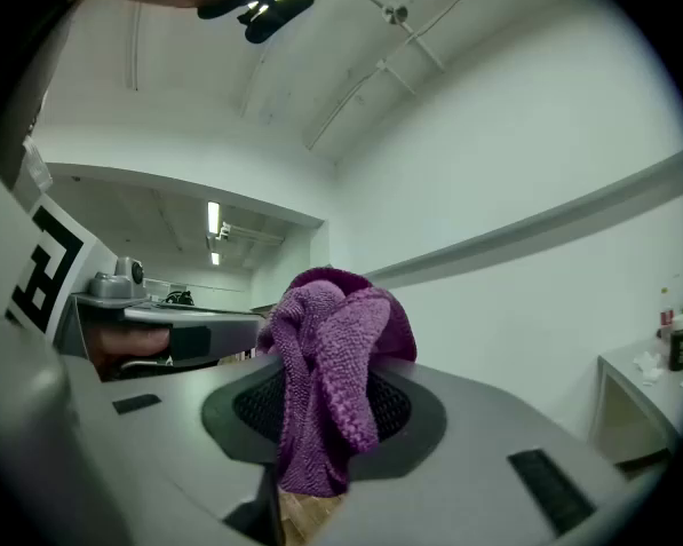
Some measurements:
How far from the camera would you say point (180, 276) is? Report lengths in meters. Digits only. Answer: 4.26
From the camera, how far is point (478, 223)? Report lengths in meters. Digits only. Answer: 0.84
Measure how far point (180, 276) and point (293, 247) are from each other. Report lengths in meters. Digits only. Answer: 4.51
